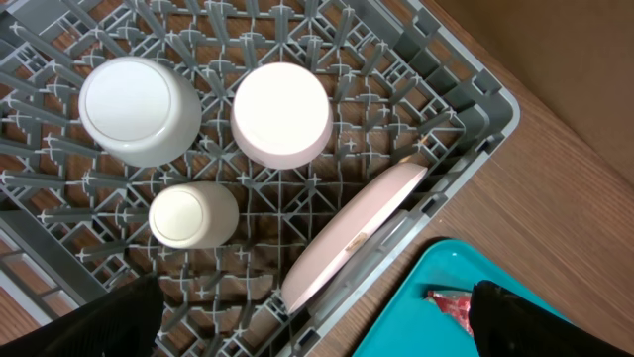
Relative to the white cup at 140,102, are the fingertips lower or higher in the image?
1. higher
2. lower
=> 2
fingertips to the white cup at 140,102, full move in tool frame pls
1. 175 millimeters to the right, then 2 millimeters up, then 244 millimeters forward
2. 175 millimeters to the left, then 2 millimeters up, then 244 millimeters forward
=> 2
